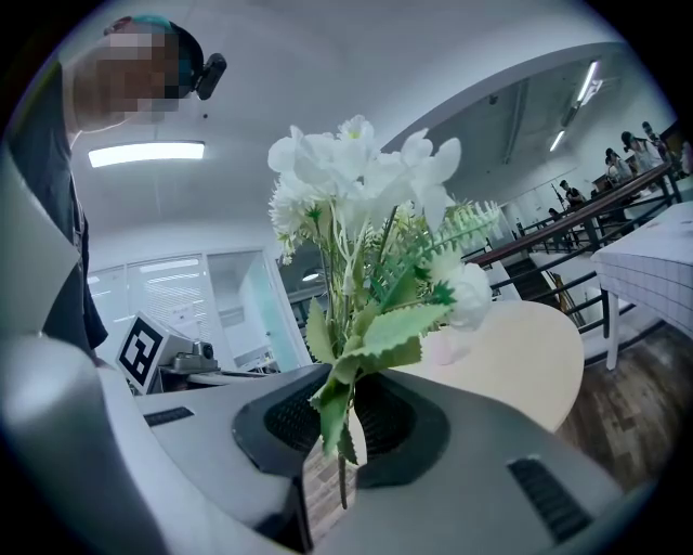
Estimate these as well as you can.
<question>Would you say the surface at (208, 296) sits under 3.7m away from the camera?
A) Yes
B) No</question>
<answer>A) Yes</answer>
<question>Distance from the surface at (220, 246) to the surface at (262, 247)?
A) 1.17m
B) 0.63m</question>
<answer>B) 0.63m</answer>
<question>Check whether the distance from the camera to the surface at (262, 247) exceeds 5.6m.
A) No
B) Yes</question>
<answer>A) No</answer>
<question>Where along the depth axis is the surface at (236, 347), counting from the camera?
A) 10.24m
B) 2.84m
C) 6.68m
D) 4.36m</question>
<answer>B) 2.84m</answer>
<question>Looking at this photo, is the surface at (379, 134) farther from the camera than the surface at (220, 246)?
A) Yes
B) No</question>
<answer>B) No</answer>
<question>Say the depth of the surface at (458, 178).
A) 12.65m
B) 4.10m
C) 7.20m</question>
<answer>B) 4.10m</answer>
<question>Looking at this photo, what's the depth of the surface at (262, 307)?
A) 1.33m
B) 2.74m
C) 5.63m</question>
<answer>B) 2.74m</answer>
